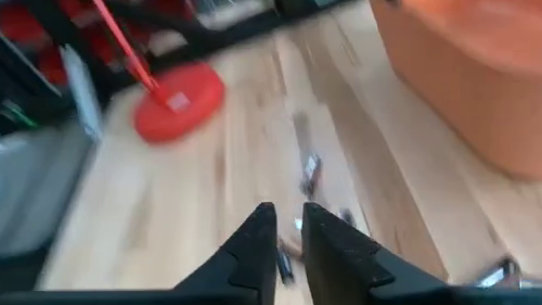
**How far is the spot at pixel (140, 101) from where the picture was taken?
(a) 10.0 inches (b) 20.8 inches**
b

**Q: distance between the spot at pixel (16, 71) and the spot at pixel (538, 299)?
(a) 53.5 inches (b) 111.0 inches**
b

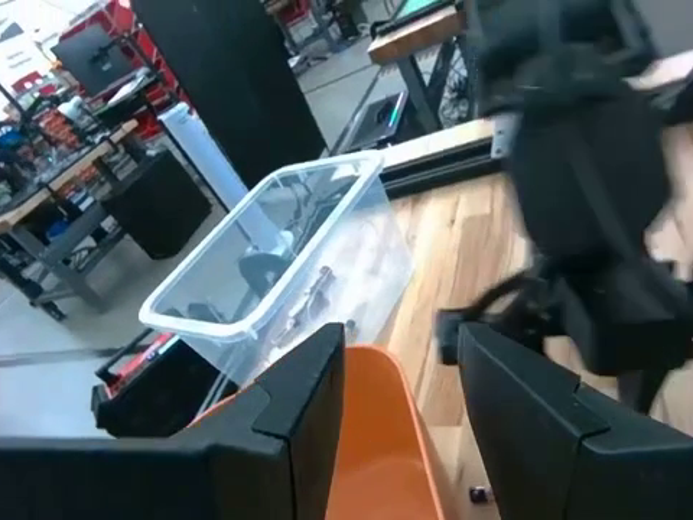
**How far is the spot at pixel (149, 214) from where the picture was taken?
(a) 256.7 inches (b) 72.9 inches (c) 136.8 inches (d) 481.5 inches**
c

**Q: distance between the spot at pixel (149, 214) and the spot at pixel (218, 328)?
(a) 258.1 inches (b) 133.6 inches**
b

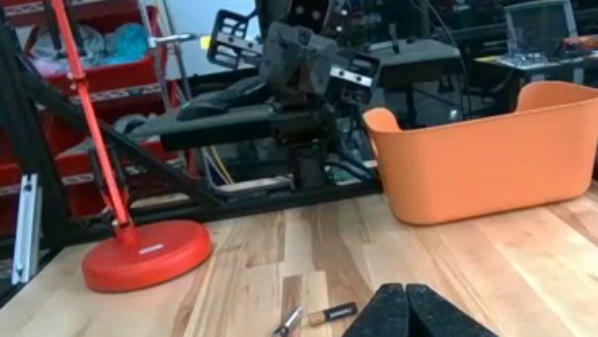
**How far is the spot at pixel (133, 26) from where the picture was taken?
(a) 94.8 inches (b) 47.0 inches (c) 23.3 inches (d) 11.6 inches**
a

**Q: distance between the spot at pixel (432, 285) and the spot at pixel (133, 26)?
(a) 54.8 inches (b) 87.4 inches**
b

